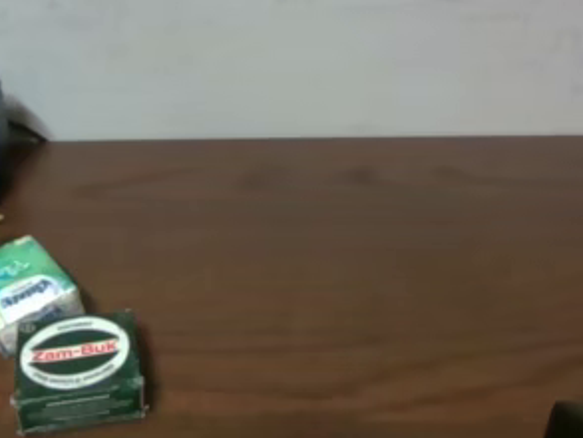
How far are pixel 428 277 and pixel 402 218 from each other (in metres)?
0.077

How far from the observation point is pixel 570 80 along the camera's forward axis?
608 millimetres

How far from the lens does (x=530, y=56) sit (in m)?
0.595

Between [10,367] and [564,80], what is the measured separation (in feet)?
1.695

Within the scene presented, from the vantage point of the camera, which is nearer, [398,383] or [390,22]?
[398,383]

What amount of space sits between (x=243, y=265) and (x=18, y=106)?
0.304m

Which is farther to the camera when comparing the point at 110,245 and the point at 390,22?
the point at 390,22

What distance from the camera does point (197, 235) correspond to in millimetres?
459

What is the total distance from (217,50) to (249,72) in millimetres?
35

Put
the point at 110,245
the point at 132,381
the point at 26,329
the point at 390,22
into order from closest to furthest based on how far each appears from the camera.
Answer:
1. the point at 132,381
2. the point at 26,329
3. the point at 110,245
4. the point at 390,22

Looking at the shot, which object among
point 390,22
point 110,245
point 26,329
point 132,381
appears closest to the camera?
point 132,381

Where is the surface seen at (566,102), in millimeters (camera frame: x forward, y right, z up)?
(618, 241, 103)

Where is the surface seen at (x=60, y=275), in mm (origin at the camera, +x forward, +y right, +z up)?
(361, -134, -33)

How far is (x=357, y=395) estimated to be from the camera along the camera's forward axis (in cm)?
33.2

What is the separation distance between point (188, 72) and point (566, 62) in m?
0.329

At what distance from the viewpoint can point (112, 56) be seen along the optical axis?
1.855ft

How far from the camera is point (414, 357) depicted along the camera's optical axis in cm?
35.8

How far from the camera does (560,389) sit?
0.343 meters

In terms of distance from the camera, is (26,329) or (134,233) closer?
(26,329)

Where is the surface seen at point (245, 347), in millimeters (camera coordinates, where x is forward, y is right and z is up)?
(358, -26, -71)

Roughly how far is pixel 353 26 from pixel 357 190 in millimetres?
147

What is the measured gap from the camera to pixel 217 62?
1.889ft

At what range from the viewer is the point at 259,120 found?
606 millimetres
